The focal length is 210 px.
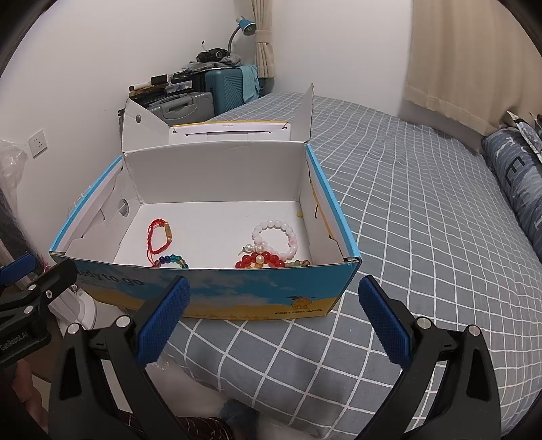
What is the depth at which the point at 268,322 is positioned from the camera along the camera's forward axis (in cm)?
22.4

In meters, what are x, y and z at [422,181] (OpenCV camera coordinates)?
(0.458, -0.123, 0.532)

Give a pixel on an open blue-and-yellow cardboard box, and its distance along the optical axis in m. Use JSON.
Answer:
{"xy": [237, 294], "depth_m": 0.175}

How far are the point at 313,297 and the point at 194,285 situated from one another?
0.110 metres

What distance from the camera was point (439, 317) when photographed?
0.687 ft

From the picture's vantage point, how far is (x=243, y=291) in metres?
0.170

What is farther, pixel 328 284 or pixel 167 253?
pixel 167 253

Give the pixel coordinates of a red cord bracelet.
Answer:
(159, 237)

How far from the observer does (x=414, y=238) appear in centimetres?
32.8

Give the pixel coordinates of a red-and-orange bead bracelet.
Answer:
[261,260]

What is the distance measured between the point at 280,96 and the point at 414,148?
818mm

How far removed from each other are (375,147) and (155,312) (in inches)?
32.39

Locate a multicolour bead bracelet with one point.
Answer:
(173, 261)

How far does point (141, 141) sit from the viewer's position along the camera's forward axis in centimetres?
35.1

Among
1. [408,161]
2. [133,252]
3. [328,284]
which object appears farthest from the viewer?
[408,161]

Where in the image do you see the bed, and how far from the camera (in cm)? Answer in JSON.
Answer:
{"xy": [407, 220], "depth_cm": 36.9}

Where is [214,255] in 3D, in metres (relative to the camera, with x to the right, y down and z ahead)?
(-0.091, 0.051, 0.292)

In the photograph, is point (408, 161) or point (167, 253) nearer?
point (167, 253)

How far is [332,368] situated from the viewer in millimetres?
178

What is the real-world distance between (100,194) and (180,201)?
165 mm

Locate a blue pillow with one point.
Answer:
[512, 176]

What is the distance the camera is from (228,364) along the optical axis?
0.608 ft

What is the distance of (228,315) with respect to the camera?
0.213 metres
